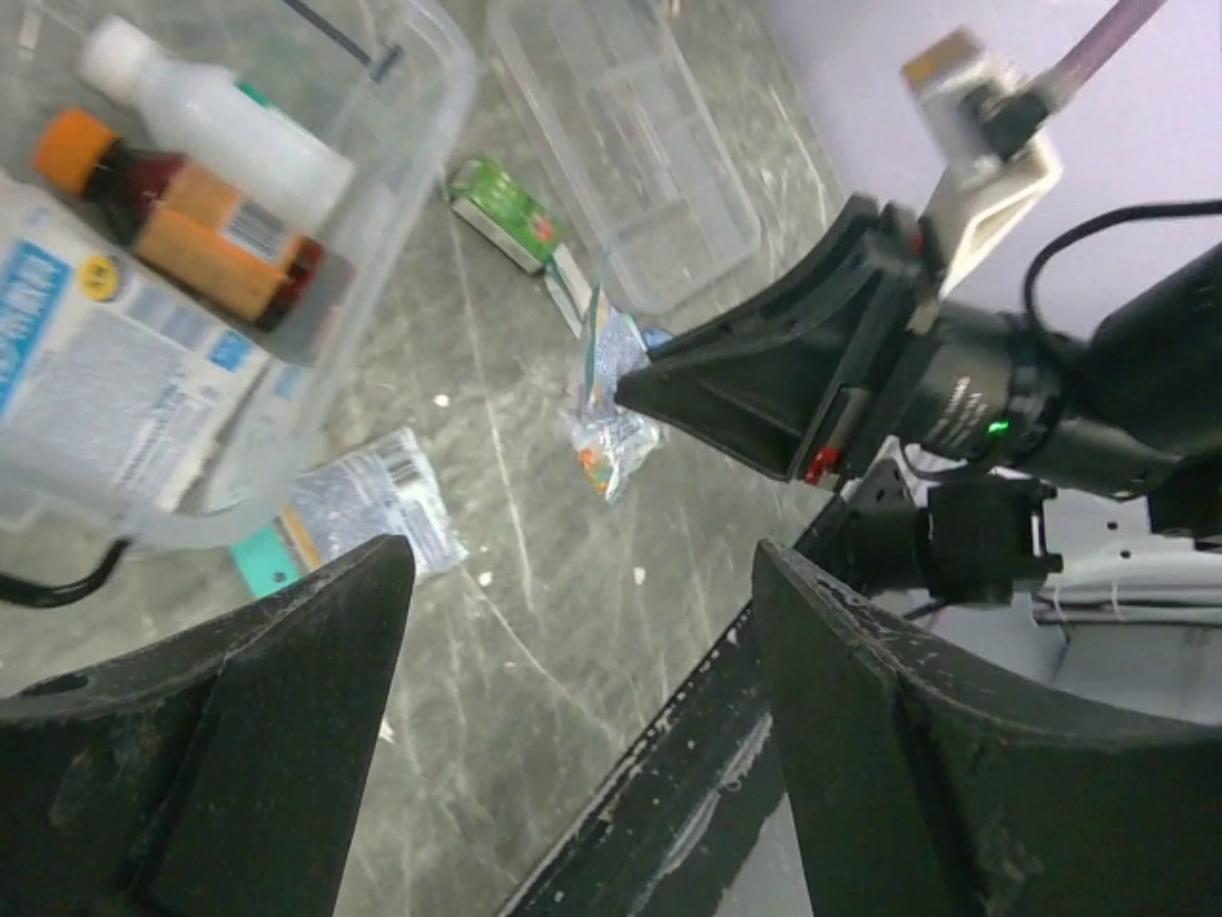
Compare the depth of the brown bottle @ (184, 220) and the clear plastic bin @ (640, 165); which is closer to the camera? The brown bottle
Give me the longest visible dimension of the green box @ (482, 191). 0.068 metres
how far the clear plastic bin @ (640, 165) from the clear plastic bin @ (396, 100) 0.243 metres
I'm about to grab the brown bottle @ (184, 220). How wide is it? 0.043 metres
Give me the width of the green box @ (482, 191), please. 0.034 metres
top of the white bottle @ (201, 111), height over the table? 0.048 metres
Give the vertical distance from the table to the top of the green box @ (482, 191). 0.023 metres
